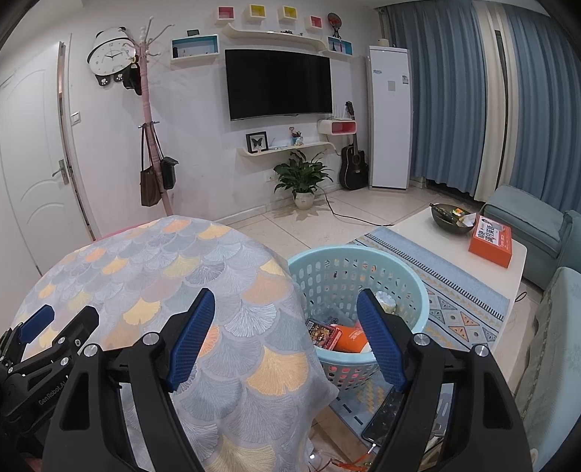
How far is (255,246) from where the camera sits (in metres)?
0.333

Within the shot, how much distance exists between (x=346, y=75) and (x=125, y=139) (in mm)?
2250

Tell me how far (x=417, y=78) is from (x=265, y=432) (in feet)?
9.988

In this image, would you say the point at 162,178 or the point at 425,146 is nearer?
the point at 162,178

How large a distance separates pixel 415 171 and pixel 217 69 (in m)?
2.412

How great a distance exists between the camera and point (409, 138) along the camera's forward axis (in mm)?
2112

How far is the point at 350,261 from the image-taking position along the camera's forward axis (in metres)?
0.465

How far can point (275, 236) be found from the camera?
5.874ft

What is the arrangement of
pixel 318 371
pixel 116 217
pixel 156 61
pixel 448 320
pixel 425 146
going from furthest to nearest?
pixel 425 146 → pixel 116 217 → pixel 156 61 → pixel 448 320 → pixel 318 371

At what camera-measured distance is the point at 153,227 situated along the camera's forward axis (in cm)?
40.6

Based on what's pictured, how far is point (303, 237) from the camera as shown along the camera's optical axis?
69.00 inches

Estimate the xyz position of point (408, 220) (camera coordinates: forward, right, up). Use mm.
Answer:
(1049, 594, 79)

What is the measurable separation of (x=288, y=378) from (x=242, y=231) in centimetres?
179.5

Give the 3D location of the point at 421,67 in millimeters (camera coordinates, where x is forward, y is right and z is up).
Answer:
(1783, 1517, 1943)

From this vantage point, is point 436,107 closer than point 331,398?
No

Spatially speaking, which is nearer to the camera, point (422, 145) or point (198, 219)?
point (198, 219)

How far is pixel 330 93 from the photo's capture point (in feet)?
6.422

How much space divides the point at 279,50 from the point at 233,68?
46.7 centimetres

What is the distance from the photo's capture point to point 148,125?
45.07 inches

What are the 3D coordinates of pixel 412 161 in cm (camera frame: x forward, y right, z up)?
(240.0, 147.9, 90.2)

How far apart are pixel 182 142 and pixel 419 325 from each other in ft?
5.959

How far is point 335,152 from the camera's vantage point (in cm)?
236.8

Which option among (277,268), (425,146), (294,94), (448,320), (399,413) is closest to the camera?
(399,413)
